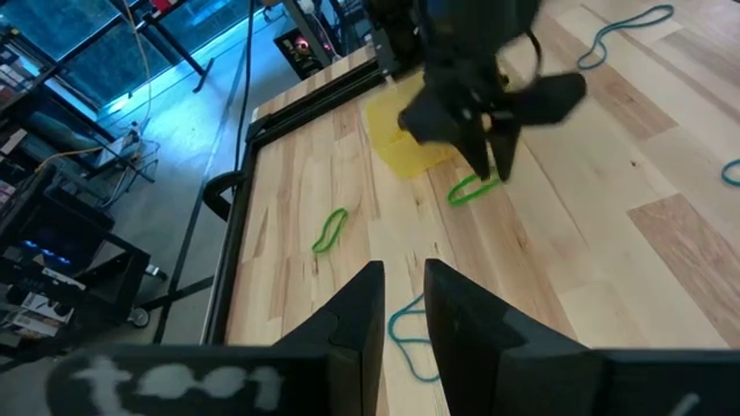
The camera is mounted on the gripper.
lens-to-pixel column 179, row 194 distance (centimetres): 284
camera range to pixel column 345, row 161 (centimetres): 61
pixel column 52, row 154 rearward offset from pixel column 126, row 264 (centimetres): 129
viewer distance to pixel column 500, row 366 (centimetres): 6
distance between pixel column 500, row 366 and pixel column 179, row 194 (centimetres): 316
